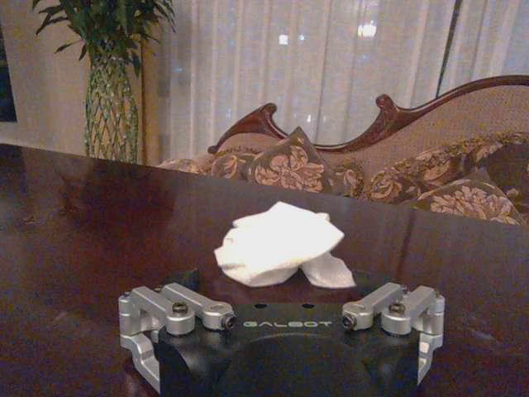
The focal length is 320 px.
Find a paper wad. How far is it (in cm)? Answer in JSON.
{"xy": [278, 246], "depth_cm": 20.2}
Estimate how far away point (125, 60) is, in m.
1.894
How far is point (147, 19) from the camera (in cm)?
185.7
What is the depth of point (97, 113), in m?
1.993
